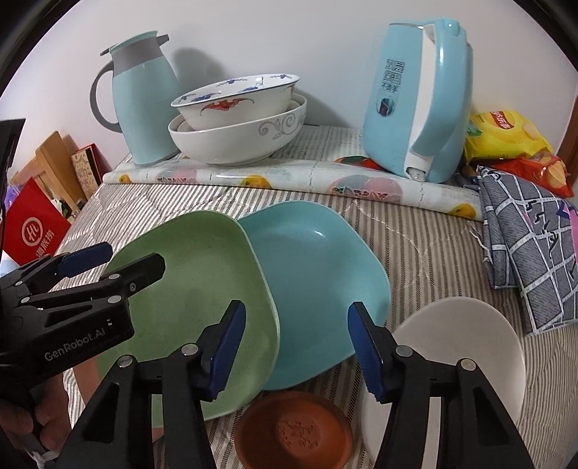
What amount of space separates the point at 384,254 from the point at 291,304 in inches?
3.90

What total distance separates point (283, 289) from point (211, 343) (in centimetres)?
11.1

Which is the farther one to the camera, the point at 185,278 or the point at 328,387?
the point at 185,278

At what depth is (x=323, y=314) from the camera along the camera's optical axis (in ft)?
0.551

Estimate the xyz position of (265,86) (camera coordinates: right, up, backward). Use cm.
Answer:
(-4.0, 24.6, -32.0)

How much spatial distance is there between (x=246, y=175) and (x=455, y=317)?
0.245 m

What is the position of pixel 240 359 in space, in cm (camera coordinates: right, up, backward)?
(-2.8, -6.9, -11.2)

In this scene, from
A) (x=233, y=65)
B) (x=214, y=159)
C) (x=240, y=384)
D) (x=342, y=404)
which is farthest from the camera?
(x=233, y=65)

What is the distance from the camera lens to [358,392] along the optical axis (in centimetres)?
13.0

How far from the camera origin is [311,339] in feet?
0.512

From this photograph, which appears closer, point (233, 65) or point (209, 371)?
point (209, 371)

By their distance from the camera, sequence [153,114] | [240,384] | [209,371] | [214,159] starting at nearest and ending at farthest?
1. [209,371]
2. [240,384]
3. [214,159]
4. [153,114]

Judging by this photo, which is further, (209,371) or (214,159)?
(214,159)

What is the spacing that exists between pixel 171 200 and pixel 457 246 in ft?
1.150

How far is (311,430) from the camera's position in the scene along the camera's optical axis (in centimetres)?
11.0

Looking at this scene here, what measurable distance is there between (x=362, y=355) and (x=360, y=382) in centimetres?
7.9

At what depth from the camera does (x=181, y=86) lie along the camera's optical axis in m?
0.350

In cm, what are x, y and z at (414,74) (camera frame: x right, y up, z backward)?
(12.6, 16.8, -16.7)

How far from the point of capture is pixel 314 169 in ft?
0.801

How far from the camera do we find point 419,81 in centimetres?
16.6

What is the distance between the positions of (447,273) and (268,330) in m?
0.180

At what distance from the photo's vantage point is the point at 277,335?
0.102 metres

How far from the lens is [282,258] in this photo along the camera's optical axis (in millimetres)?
200
